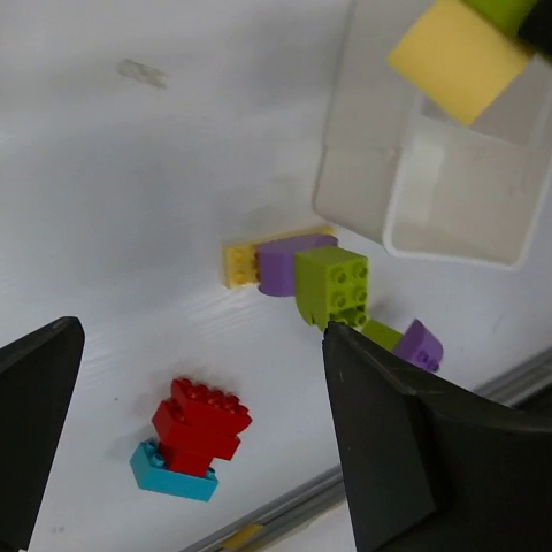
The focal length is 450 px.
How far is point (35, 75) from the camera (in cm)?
26.0
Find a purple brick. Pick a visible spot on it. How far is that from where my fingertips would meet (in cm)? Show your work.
Where the fingertips would meet: pixel (196, 330), depth ~ 14.9 cm
Purple brick: pixel (418, 347), depth ~ 34.0 cm
Ahead = object depth - fingertip depth = 34.0 - 14.9 = 19.1 cm
Right of the fingertips ~ 15.9 cm
Down from the fingertips ~ 3.5 cm
Distance = sqrt(ahead**2 + right**2 + down**2) = sqrt(19.1**2 + 15.9**2 + 3.5**2) = 25.1 cm
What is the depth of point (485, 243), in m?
0.352
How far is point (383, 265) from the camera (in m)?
0.405
